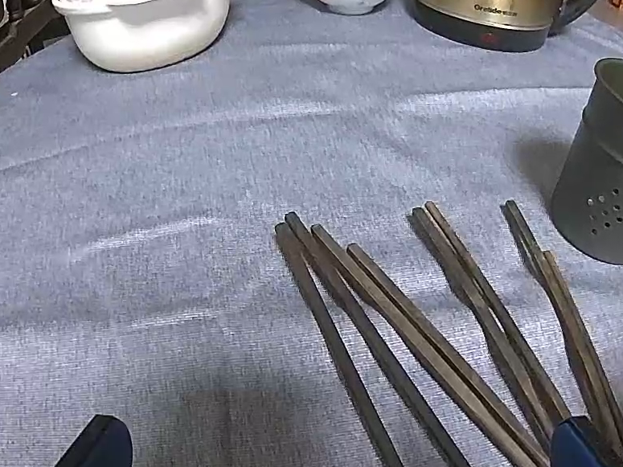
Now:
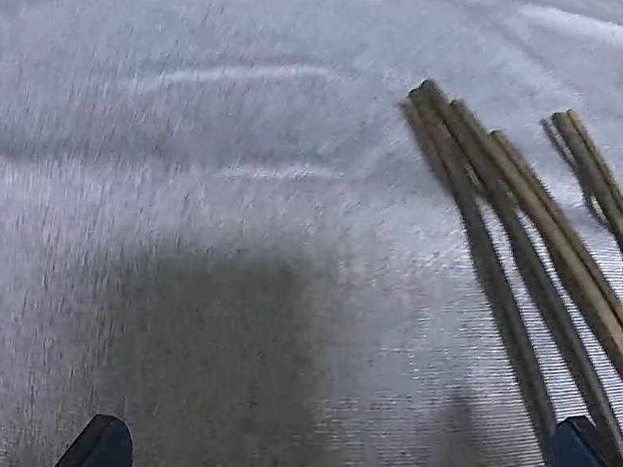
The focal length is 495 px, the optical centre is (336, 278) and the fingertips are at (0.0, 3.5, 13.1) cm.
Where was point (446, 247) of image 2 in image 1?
[310, 356]
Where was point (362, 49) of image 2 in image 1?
[246, 190]
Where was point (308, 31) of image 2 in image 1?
[202, 182]
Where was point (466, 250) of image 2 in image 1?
[327, 355]
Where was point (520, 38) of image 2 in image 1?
[395, 138]
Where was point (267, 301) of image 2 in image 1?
[173, 422]
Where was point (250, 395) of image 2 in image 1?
out of view
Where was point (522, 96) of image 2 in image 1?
[391, 197]
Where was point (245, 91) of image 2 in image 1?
[151, 250]
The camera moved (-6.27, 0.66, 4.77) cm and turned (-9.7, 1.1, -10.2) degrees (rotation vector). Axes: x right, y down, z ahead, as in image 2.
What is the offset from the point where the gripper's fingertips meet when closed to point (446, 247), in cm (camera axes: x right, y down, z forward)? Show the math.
In image 1: (310, 356)
Lens distortion: small
Without the rotation = (310, 356) rotated by (9.7, -1.1, 10.2) degrees = (295, 265)
Disparity in x = 295 - 446 = -151 px
Pixels from centre = 295 - 336 = -41 px
Depth = (focal length * move right - pixels from centre * move ahead) / disparity = (495 * (-6.27) - (-41) * 4.77) / (-151) = (-3103.65 - (-195.57)) / (-151) = -2908.08 / (-151) = 19.3 cm
Right of the camera = (x - centre x) * depth / focal length = (446 - 336) * 19.3 / 495 = 4.3 cm
Down from the camera = (y - centre y) * depth / focal length = (247 - 278) * 19.3 / 495 = -1.2 cm
From the fingertips = (right, down, depth) - fingertips = (4.3, -1.2, 19.3) - (0.0, 3.5, 13.1) = (4.3, -4.7, 6.2) cm
If I closed now, would that point be between the fingertips? no
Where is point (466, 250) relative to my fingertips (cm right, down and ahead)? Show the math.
In image 1: (327, 355)
Lens distortion: small
Without the rotation = (327, 355) rotated by (9.7, -1.1, 10.2) degrees = (312, 267)
Disparity in x = 312 - 466 = -154 px
Pixels from centre = 312 - 336 = -24 px
Depth = (focal length * move right - pixels from centre * move ahead) / disparity = (495 * (-6.27) - (-24) * 4.77) / (-154) = (-3103.65 - (-114.48)) / (-154) = -2989.17 / (-154) = 19.4 cm
Right of the camera = (x - centre x) * depth / focal length = (466 - 336) * 19.4 / 495 = 5.1 cm
Down from the camera = (y - centre y) * depth / focal length = (250 - 278) * 19.4 / 495 = -1.1 cm
From the fingertips = (right, down, depth) - fingertips = (5.1, -1.1, 19.4) - (0.0, 3.5, 13.1) = (5.1, -4.6, 6.3) cm
If I closed now, would that point be between the fingertips? no
